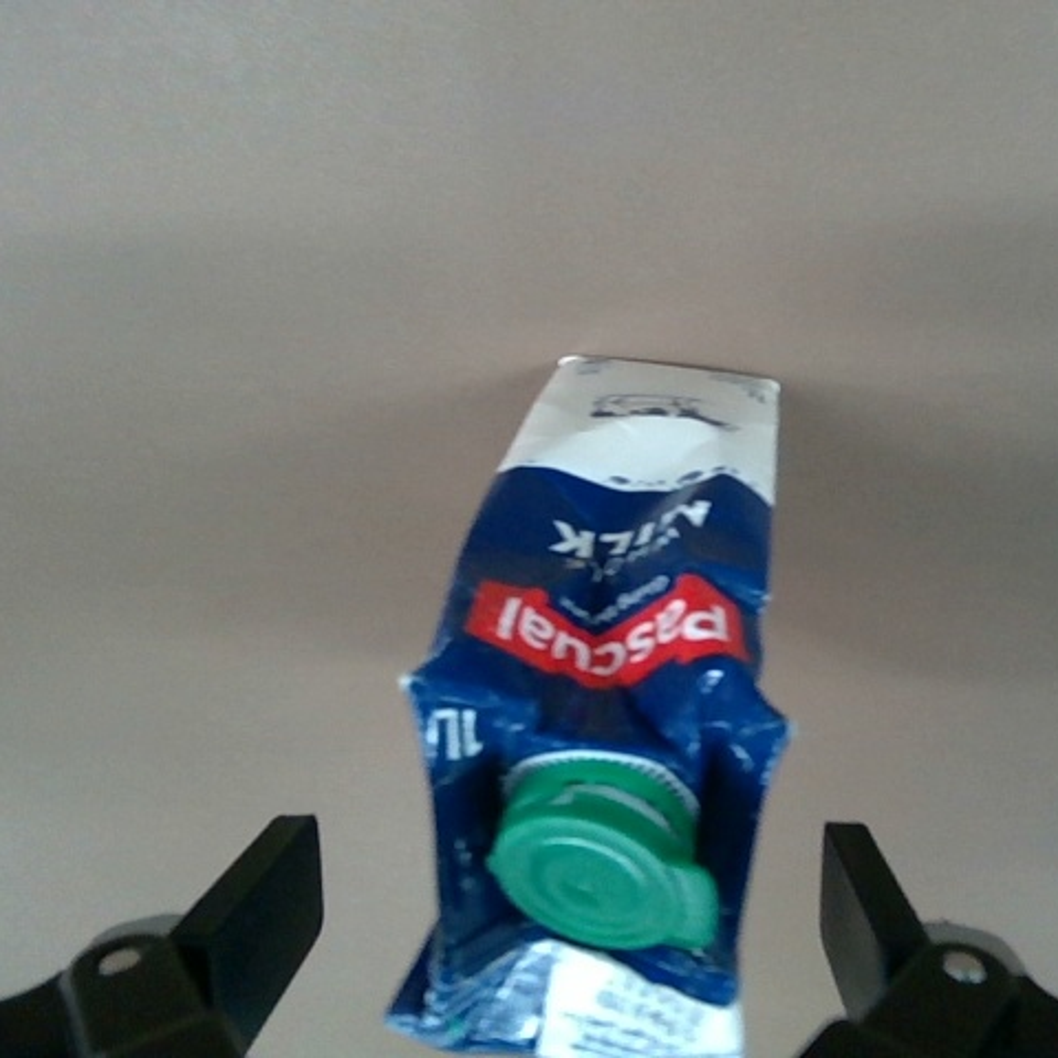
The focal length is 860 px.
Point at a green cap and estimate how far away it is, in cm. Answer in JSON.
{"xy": [594, 849], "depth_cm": 12.3}
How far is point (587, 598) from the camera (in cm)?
16.6
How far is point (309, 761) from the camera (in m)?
0.389
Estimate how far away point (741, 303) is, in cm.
27.9
